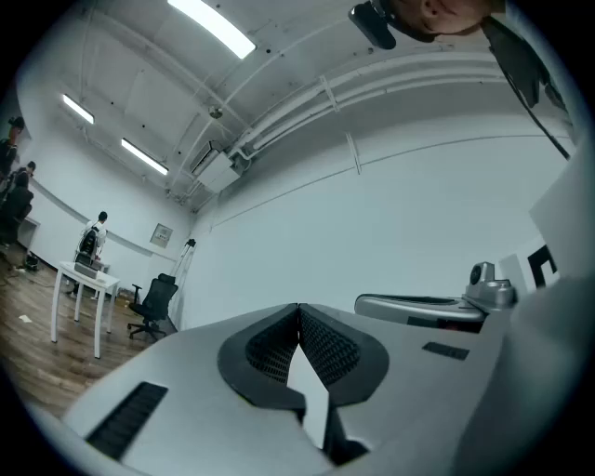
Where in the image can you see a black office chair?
(153, 302)

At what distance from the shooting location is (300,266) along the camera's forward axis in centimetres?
104.8

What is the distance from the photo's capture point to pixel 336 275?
0.864 metres

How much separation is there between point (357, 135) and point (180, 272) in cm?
425.1

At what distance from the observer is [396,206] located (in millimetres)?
807

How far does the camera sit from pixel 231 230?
1.942m

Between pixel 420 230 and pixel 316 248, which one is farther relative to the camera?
pixel 316 248

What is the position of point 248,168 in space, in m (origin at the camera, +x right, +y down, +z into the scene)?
(-1.012, -1.408, 2.598)

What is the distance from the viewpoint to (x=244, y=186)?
7.748 feet

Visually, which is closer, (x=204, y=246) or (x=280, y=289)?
(x=280, y=289)

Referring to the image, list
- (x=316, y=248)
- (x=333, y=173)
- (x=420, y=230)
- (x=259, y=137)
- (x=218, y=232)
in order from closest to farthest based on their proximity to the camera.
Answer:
(x=420, y=230), (x=316, y=248), (x=333, y=173), (x=259, y=137), (x=218, y=232)

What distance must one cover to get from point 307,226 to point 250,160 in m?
1.968

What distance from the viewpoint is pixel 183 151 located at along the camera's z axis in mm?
2291

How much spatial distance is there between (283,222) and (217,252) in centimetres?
129.7

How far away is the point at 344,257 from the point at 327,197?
1.852 ft

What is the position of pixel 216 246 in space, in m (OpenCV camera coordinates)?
(-1.311, 0.151, 2.040)

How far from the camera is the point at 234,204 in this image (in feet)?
7.442

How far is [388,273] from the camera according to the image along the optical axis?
2.278 ft
